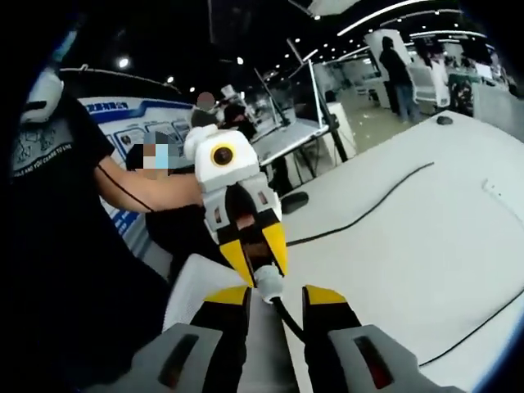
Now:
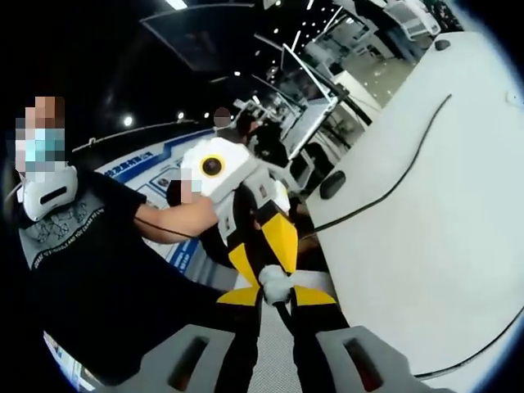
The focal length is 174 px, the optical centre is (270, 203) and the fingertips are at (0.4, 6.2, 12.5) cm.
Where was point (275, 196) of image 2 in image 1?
[274, 206]
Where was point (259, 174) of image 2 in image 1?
[259, 180]
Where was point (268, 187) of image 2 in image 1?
[268, 196]
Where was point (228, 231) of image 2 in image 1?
[218, 223]
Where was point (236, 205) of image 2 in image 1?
[229, 202]
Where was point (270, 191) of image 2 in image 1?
[270, 200]
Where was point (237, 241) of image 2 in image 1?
[231, 237]
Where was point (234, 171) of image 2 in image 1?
[239, 168]
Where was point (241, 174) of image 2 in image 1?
[244, 174]
